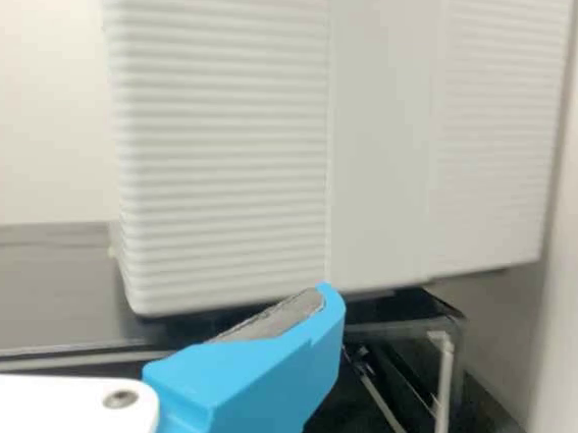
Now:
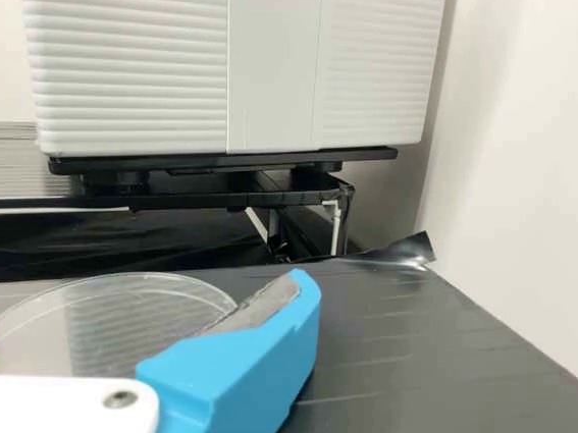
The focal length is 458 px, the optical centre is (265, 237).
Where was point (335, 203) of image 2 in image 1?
[445, 335]
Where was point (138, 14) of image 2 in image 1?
[233, 163]
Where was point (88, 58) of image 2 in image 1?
[181, 212]
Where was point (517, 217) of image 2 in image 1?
out of view
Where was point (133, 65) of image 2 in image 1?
[227, 214]
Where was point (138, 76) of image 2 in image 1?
[232, 225]
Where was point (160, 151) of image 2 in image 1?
[254, 299]
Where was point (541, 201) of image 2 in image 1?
out of view
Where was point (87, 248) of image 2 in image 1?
hidden
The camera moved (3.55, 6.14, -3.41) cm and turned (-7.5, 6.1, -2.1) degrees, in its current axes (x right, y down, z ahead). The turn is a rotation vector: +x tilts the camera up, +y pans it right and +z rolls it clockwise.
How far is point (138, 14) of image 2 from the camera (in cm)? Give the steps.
Match in image 1: (233, 163)
Lens distortion: small
Corrected for the turn = (233, 163) rotated by (7.5, -6.1, 2.1) degrees = (186, 96)
Shift in y = 96 - 14 = 82 px
Pixels from centre = 96 - 237 = -141 px
Depth = (focal length * move down - pixels from centre * move ahead) / shift = (458 * 6.14 - (-141) * (-3.41)) / 82 = (2812.12 - 480.81) / 82 = 2331.31 / 82 = 28.4 cm
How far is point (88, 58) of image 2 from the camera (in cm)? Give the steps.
Match in image 1: (181, 212)
Lens distortion: small
Corrected for the turn = (181, 212) rotated by (7.5, -6.1, 2.1) degrees = (130, 145)
Shift in y = 145 - 58 = 87 px
Pixels from centre = 145 - 237 = -92 px
Depth = (focal length * move down - pixels from centre * move ahead) / shift = (458 * 6.14 - (-92) * (-3.41)) / 87 = (2812.12 - 313.72) / 87 = 2498.4 / 87 = 28.7 cm
